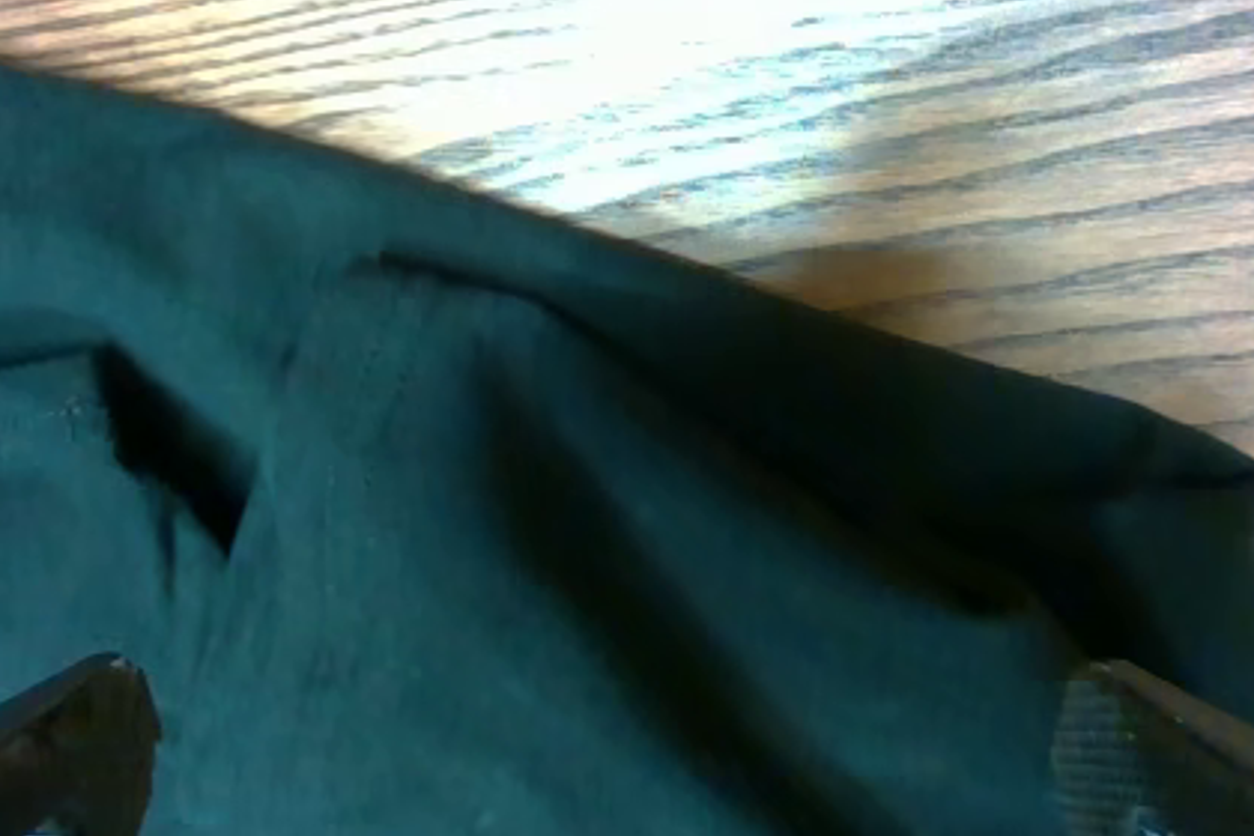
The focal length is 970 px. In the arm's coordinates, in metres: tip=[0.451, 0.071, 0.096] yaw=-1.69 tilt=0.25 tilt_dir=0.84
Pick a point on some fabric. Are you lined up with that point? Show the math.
Fabric: pixel (607, 571)
Where the gripper would land: (706, 412)
Error right in the picture: about -0.014 m
Error up in the picture: about -0.026 m
Picture right, in the arm's axes = (cos(yaw), sin(yaw)) = (cos(-1.69), sin(-1.69)) = (-0.119, -0.993)
Picture up, in the arm's axes = (-sin(yaw), cos(yaw)) = (0.993, -0.119)
Move = error right * picture right + error up * picture up = -0.014 * (-0.119, -0.993) + (-0.026) * (0.993, -0.119) = (-0.024, 0.017) m
Goal = tip + move = (0.451, 0.071) + (-0.024, 0.017) = (0.427, 0.088) m
Distance to move = sqrt((-0.024)^2 + 0.017^2) = 0.029 m
Lined up (within 0.02 m)? 0.029 >= 0.02, so no
